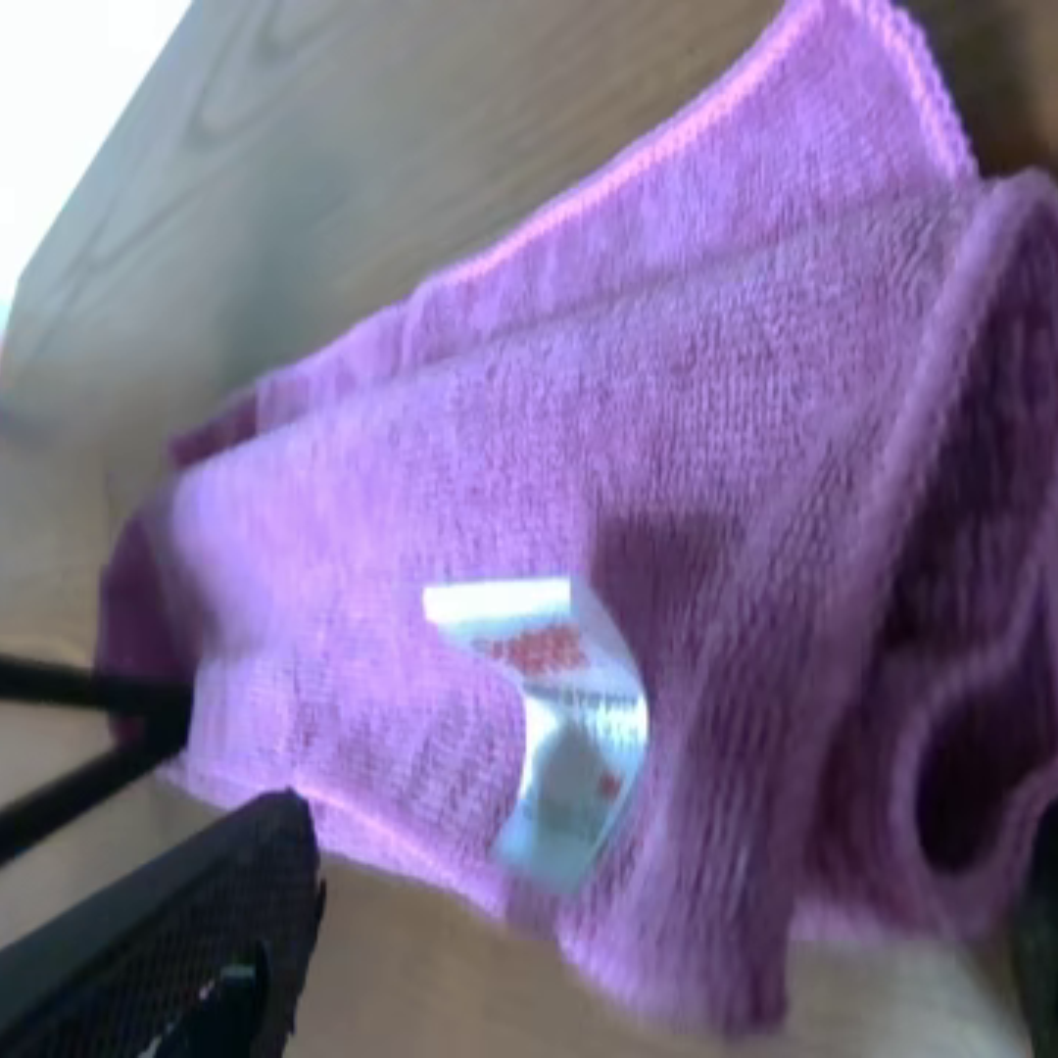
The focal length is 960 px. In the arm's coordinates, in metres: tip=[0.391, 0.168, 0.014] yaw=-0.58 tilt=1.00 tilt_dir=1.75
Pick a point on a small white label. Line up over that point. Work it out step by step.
Small white label: pixel (533, 627)
Where the gripper would land: (850, 852)
Error right in the image ≈ -0.029 m
Error up in the image ≈ 0.028 m
Image right, in the arm's axes = (cos(yaw), sin(yaw)) = (cos(-0.58), sin(-0.58)) = (0.836, -0.548)
Image up, in the arm's axes = (-sin(yaw), cos(yaw)) = (0.548, 0.836)
Move = error right × image right + error up × image up = -0.029 × (0.836, -0.548) + 0.028 × (0.548, 0.836) = (-0.009, 0.039) m
Goal = tip + move = (0.391, 0.168) + (-0.009, 0.039) = (0.382, 0.207) m
Distance to move = √((-0.009)² + 0.039²) = 0.040 m
Lined up already (within 0.02 m)? 0.040 ≥ 0.02, so no
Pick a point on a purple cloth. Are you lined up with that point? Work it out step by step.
Purple cloth: pixel (715, 401)
Where the gripper would land: (850, 852)
Error right in the image ≈ 0.001 m
Error up in the image ≈ 0.052 m
Image right, in the arm's axes = (cos(yaw), sin(yaw)) = (cos(-0.58), sin(-0.58)) = (0.836, -0.548)
Image up, in the arm's axes = (-sin(yaw), cos(yaw)) = (0.548, 0.836)
Move = error right × image right + error up × image up = 0.001 × (0.836, -0.548) + 0.052 × (0.548, 0.836) = (0.029, 0.043) m
Goal = tip + move = (0.391, 0.168) + (0.029, 0.043) = (0.420, 0.211) m
Distance to move = √(0.029² + 0.043²) = 0.052 m
Lined up (within 0.02 m)? 0.052 ≥ 0.02, so no
